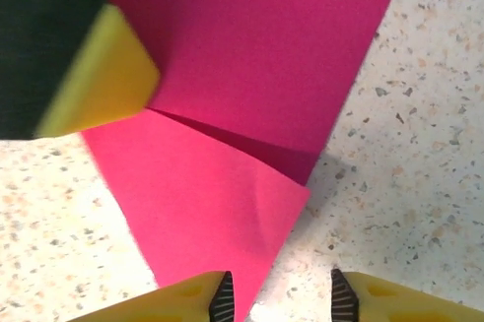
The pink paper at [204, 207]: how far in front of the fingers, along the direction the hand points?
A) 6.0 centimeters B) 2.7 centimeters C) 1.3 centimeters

A

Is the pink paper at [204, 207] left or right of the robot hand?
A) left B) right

A

